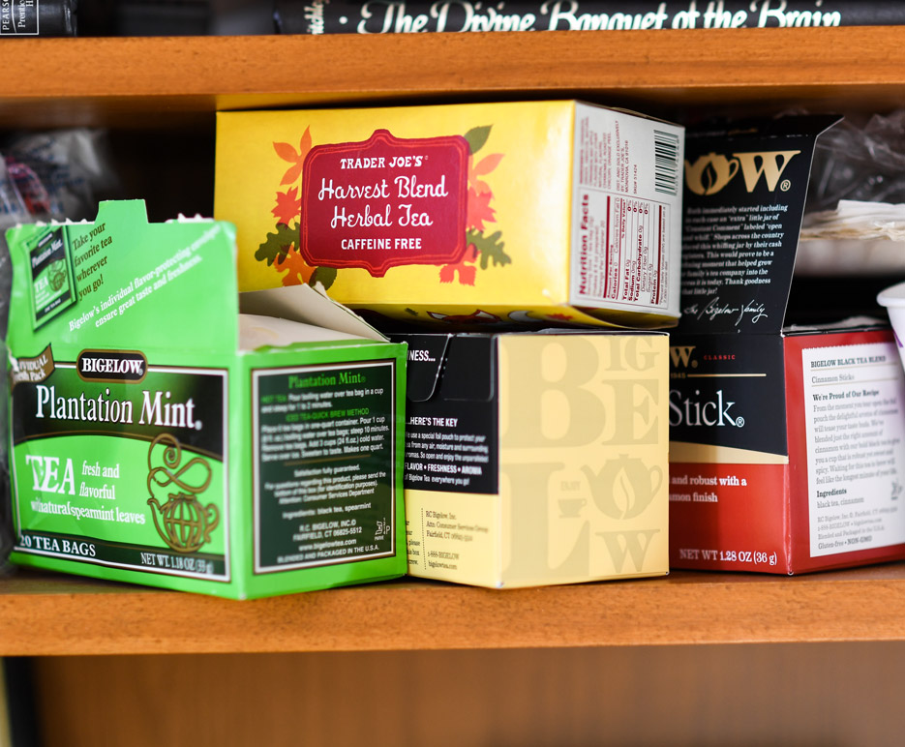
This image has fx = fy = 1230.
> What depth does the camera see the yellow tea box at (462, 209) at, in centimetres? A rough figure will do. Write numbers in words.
Forty-one centimetres.
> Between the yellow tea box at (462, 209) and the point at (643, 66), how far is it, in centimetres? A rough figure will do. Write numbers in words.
Eight centimetres.
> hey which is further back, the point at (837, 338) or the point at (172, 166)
The point at (172, 166).
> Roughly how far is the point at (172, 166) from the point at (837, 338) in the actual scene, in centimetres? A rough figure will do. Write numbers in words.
Thirty centimetres.
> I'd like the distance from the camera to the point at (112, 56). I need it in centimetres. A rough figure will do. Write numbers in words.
Forty-one centimetres.
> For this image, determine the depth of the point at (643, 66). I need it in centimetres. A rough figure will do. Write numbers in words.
Forty-one centimetres.
